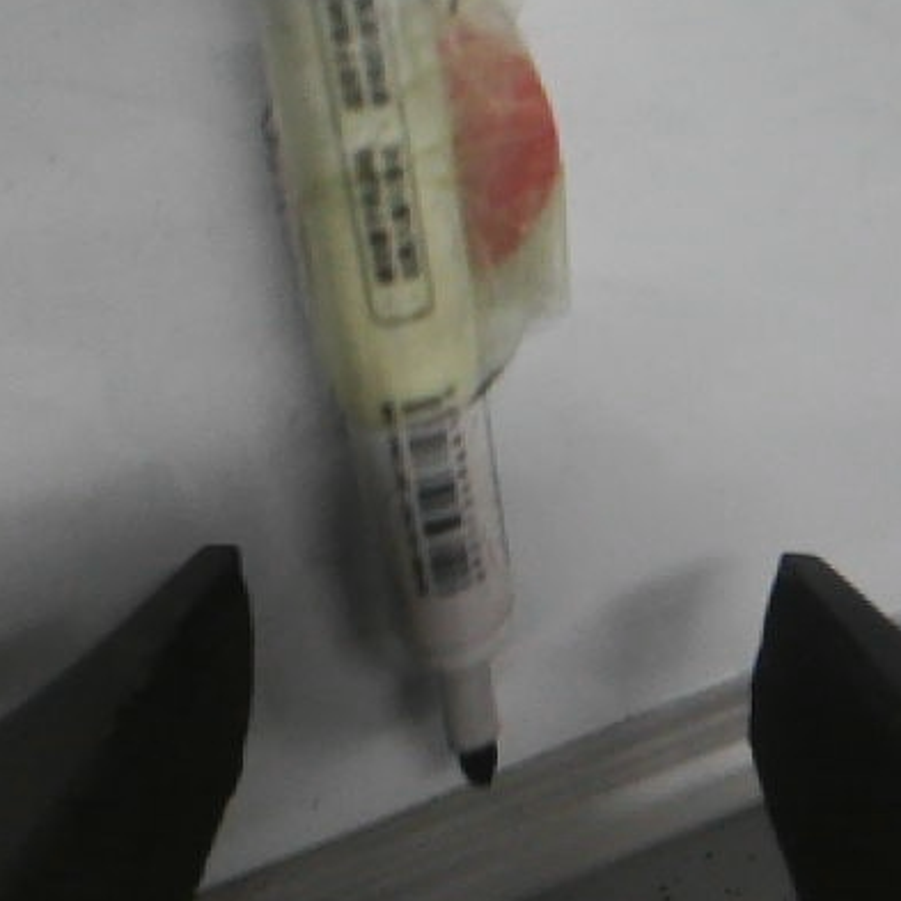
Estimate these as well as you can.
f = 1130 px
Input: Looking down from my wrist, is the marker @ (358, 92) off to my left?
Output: Yes
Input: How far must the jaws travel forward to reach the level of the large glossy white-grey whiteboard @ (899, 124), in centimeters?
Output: 3.5 centimeters
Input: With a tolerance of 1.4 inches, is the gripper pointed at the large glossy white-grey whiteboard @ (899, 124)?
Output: No
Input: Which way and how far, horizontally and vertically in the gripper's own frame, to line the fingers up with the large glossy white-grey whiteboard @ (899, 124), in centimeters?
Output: Right 4.7 centimeters and up 4.5 centimeters
